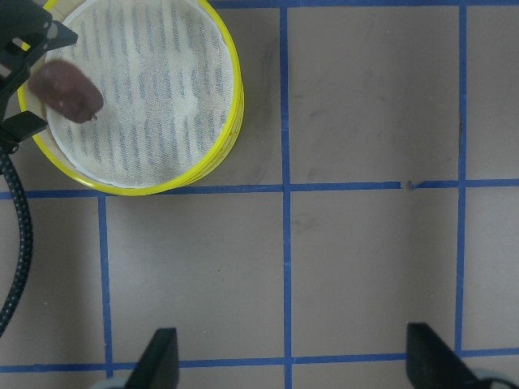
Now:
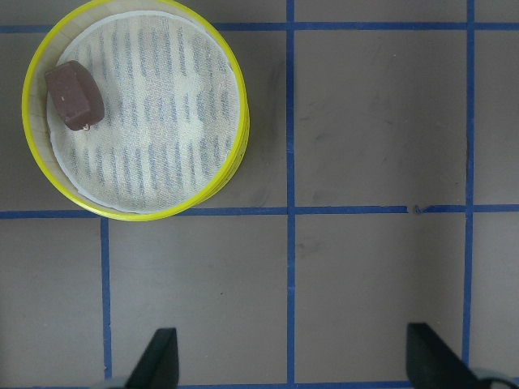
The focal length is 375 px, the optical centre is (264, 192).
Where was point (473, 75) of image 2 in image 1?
[466, 51]
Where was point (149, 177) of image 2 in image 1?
[146, 153]
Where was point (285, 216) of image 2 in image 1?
[281, 193]
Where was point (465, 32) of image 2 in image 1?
[457, 7]
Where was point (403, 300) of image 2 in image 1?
[397, 274]
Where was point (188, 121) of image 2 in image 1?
[183, 96]
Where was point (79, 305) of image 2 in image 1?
[79, 283]
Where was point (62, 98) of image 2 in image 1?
[57, 74]
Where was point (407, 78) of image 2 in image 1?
[400, 54]
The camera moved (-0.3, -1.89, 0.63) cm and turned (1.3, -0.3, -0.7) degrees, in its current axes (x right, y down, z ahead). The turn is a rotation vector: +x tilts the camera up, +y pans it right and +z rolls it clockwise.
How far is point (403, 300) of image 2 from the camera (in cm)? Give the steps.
In image 1: (397, 274)
Lens distortion: small
With the camera's turn undone = (397, 274) rotated by (-1.3, 0.3, 0.7) degrees = (399, 285)
Parallax in y = 285 - 300 = -15 px
Pixels from centre = 285 - 192 = 93 px
Depth = (focal length * move down - pixels from centre * move ahead) / parallax = (375 * (-1.89) - 93 * 0.63) / (-15) = (-708.75 - 58.59) / (-15) = -767.34 / (-15) = 51.2 cm
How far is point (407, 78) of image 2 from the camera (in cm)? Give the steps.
In image 1: (400, 54)
Lens distortion: small
With the camera's turn undone = (400, 54) rotated by (-1.3, 0.3, 0.7) degrees = (403, 65)
Parallax in y = 65 - 78 = -13 px
Pixels from centre = 65 - 192 = -127 px
Depth = (focal length * move down - pixels from centre * move ahead) / parallax = (375 * (-1.89) - (-127) * 0.63) / (-13) = (-708.75 - (-80.01)) / (-13) = -628.74 / (-13) = 48.4 cm
